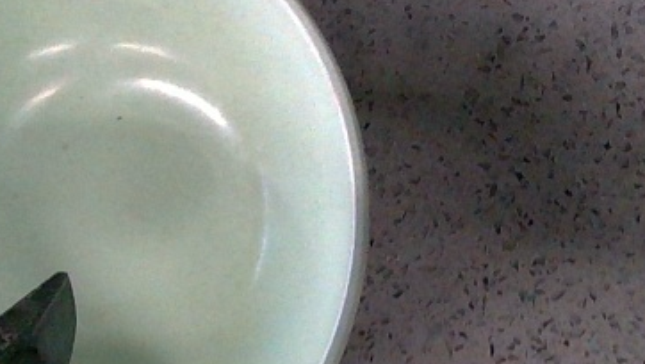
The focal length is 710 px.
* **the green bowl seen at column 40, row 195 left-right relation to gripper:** left
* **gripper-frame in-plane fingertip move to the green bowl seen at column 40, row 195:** 7.5 cm to the left, then 3.9 cm down
